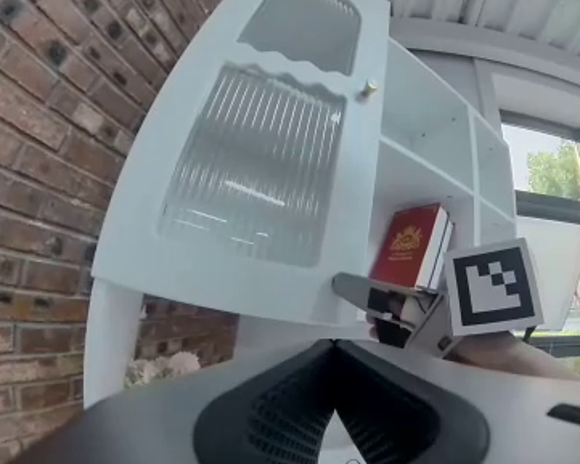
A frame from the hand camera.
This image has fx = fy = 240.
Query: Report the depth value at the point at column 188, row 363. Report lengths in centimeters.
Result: ~45.2cm
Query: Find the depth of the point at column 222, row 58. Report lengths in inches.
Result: ~11.9in
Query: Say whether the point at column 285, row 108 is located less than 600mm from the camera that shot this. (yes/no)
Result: yes
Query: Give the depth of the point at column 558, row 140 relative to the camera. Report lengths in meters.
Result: ~1.028m
